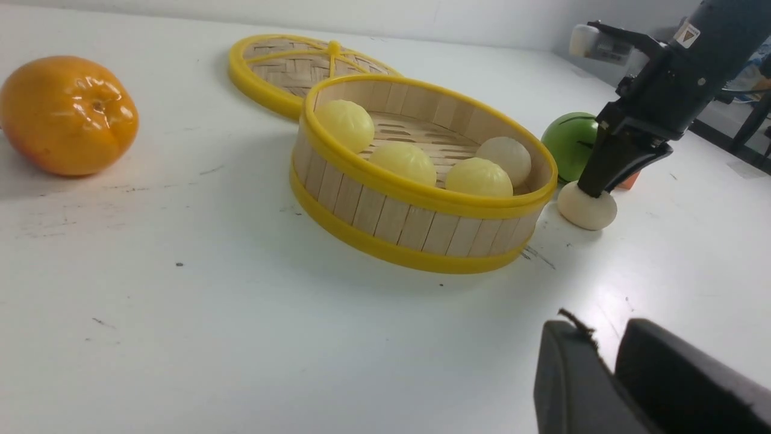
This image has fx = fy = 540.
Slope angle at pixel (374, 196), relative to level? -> 88°.
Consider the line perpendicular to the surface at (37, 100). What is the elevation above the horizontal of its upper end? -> 38°.
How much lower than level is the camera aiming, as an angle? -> 32°.
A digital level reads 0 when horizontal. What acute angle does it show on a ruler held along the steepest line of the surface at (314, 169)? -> 87°.
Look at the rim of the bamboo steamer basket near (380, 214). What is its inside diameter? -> 21 cm.
